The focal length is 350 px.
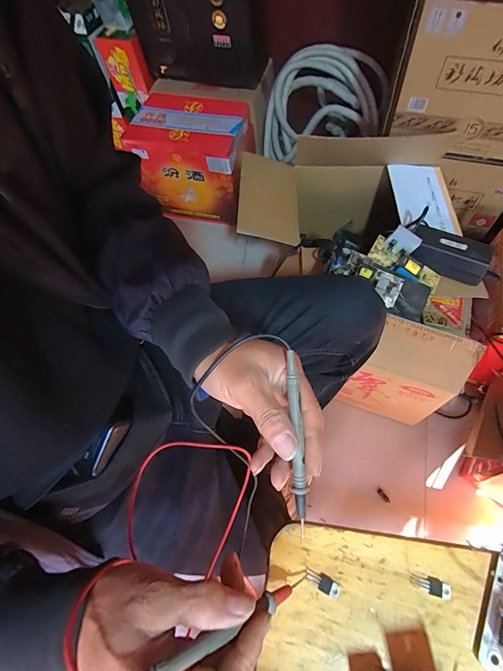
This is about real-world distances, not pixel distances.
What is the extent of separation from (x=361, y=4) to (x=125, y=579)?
51.25 inches

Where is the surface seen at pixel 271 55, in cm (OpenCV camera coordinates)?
(7.0, -90.0, 105.3)

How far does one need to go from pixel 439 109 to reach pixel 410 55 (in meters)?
0.144

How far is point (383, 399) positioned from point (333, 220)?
56.3cm

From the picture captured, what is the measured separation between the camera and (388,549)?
0.963 feet

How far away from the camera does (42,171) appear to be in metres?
0.246

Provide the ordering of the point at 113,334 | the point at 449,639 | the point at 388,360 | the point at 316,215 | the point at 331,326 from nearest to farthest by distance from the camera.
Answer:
1. the point at 449,639
2. the point at 113,334
3. the point at 331,326
4. the point at 388,360
5. the point at 316,215

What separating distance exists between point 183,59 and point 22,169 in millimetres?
1062

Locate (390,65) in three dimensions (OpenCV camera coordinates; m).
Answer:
(0.429, -0.828, 0.975)

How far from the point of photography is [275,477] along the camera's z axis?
0.289 meters

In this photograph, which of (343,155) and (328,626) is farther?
(343,155)

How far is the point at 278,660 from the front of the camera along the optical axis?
274 millimetres

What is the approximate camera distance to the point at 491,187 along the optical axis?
0.858 m

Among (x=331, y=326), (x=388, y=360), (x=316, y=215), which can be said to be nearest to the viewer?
(x=331, y=326)

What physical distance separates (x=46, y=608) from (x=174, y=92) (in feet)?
4.063

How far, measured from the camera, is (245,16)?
894 mm

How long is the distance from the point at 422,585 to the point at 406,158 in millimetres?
880

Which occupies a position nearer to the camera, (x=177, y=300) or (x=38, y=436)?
(x=38, y=436)

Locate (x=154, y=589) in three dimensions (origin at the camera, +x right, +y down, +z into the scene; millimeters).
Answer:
(-61, 163, 243)

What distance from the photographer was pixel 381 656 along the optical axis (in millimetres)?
266

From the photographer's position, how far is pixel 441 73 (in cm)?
66.7

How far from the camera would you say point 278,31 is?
3.254 ft

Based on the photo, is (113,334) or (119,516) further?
(119,516)
